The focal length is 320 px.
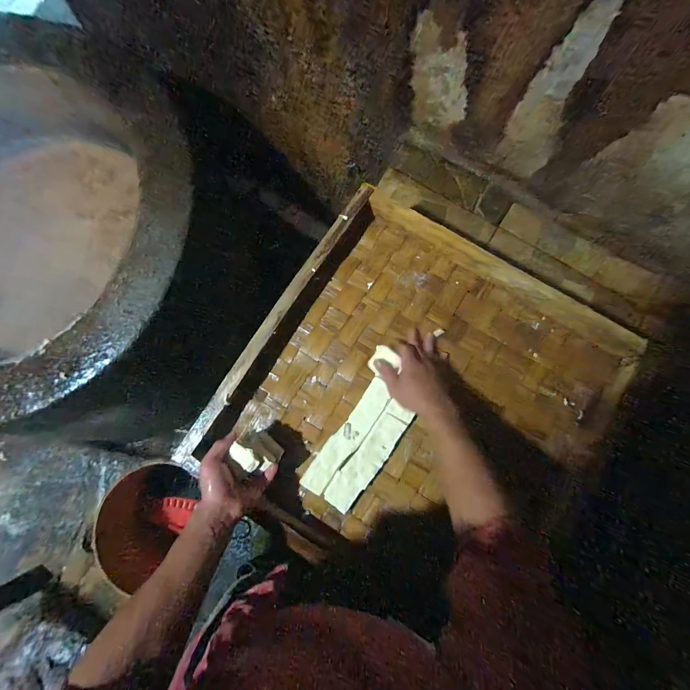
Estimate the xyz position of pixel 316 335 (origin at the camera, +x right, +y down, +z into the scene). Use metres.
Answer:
(-0.054, -0.018, 0.605)

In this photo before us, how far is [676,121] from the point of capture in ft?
1.796

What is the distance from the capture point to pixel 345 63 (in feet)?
2.423

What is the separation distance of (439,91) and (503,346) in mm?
575

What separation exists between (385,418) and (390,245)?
333 millimetres

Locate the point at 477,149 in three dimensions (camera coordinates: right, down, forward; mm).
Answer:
(302, -445, 734)

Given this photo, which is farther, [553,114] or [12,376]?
[12,376]

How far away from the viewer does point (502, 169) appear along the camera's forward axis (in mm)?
744

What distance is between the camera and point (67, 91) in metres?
0.944

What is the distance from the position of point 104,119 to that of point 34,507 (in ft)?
4.690

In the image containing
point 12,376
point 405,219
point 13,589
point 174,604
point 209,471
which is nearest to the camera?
point 174,604

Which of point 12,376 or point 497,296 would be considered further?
point 12,376

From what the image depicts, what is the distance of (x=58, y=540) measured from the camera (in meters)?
1.243

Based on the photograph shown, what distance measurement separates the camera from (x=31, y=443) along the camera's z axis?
1.248m

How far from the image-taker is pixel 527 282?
23.56 inches

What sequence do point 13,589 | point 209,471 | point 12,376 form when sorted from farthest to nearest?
1. point 13,589
2. point 12,376
3. point 209,471

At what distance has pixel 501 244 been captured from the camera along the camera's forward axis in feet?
2.633

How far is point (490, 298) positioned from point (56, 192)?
128.5cm

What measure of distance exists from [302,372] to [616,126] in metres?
0.759

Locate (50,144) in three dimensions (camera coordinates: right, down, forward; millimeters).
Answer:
(-897, -612, 985)

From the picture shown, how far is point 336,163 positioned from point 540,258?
0.582 meters

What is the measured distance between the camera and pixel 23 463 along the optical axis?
4.112ft

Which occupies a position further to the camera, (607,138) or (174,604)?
(607,138)
